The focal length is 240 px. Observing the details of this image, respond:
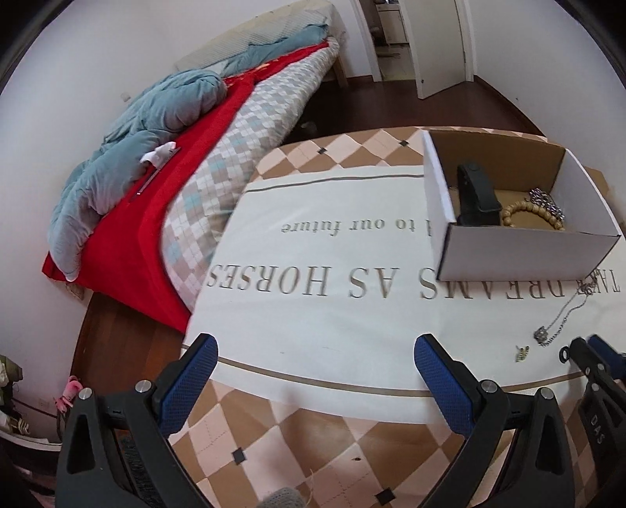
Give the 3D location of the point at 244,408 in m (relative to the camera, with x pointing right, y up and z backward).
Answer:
(-0.059, -0.120, -0.168)

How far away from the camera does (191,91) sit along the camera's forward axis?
0.478m

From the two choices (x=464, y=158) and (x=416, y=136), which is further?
(x=416, y=136)

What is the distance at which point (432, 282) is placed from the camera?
0.591 feet

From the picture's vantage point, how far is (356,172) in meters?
0.280

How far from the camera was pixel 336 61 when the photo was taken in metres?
1.457

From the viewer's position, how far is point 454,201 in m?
0.214

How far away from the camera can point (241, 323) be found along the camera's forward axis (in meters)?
0.214

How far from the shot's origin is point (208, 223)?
33.5 cm

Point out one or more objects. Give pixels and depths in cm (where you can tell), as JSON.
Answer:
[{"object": "checkered table", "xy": [313, 449], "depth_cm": 13.7}, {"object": "black band", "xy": [475, 195]}, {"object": "bead bracelet", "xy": [535, 215]}, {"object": "red cover", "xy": [156, 195], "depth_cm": 32.8}, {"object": "open door", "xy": [434, 39]}]

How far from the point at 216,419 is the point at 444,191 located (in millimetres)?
254

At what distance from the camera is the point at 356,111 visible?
1329mm

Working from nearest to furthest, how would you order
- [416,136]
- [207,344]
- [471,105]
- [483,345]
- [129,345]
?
[207,344], [483,345], [416,136], [129,345], [471,105]

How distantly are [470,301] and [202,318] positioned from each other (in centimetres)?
25.6

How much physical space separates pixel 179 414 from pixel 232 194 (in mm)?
375

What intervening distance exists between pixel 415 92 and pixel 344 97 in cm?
56.1

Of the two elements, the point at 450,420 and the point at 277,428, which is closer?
the point at 450,420

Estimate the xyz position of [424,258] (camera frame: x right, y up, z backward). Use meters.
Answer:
(0.095, 0.005, -0.194)
